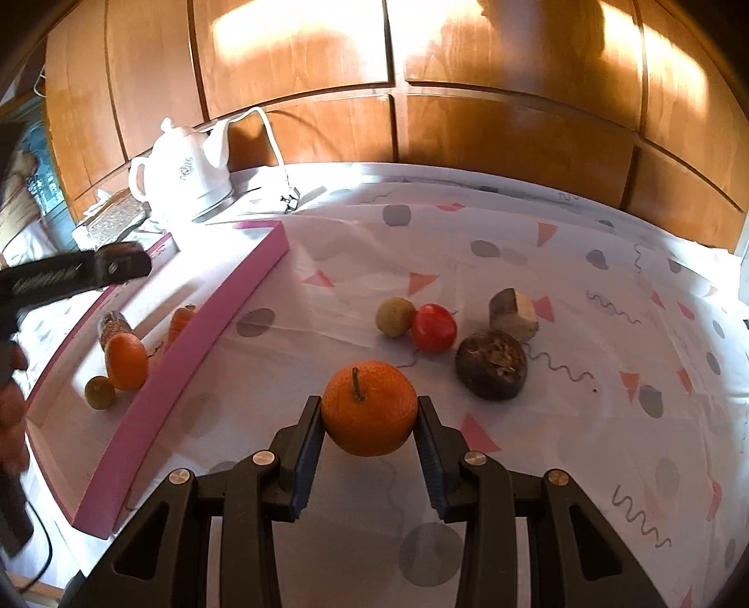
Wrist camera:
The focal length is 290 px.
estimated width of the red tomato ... 28 millimetres.
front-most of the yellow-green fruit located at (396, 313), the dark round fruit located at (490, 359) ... The dark round fruit.
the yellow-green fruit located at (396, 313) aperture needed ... 22 millimetres.
